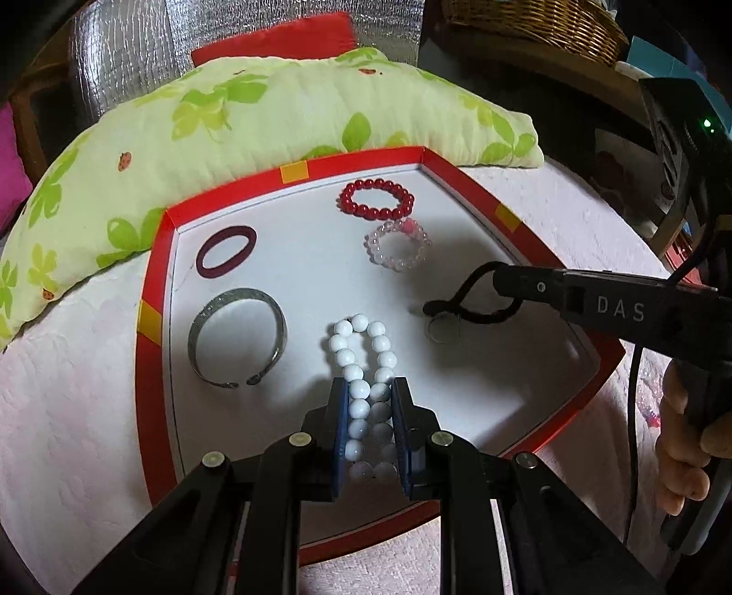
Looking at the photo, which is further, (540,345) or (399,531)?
(540,345)

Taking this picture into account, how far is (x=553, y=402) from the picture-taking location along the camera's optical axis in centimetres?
13.4

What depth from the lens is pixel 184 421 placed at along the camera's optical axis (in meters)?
0.122

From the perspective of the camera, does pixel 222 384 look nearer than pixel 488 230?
Yes

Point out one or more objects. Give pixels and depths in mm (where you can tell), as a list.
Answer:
- silver bangle [238, 338]
- red-rimmed tray [153, 321]: 140 mm
- green leaf-print pillow [256, 119]: 192 mm
- red bead bracelet [376, 199]
- clear bead bracelet [397, 250]
- maroon band [227, 251]

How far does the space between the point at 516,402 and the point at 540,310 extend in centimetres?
7.5

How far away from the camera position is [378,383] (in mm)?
129

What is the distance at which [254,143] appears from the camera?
19.9 cm

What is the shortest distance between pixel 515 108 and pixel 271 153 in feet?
3.016

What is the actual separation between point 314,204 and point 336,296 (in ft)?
0.329

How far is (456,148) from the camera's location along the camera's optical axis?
272mm

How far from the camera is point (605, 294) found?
64 millimetres

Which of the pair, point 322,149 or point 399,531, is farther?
point 322,149

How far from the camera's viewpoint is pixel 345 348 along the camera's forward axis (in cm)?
14.5

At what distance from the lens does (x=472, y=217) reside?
225 millimetres

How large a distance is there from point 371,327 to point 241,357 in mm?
75

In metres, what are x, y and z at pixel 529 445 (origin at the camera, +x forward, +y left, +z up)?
(0.106, -0.077, -0.062)

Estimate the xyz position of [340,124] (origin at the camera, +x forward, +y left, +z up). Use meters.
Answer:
(0.217, 0.023, 0.176)
